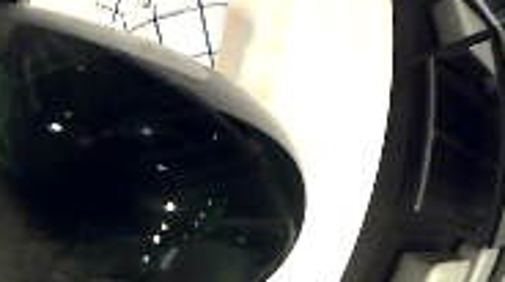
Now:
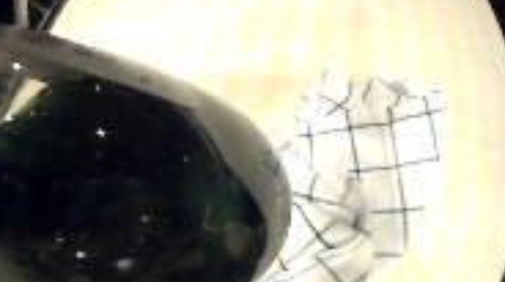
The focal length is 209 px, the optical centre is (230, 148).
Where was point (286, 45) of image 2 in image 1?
out of view
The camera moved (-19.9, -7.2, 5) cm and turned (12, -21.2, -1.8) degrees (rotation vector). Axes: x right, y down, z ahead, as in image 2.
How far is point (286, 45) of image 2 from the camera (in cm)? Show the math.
Same point in image 1: out of view, so can't triangulate
Depth ≈ 35.0 cm
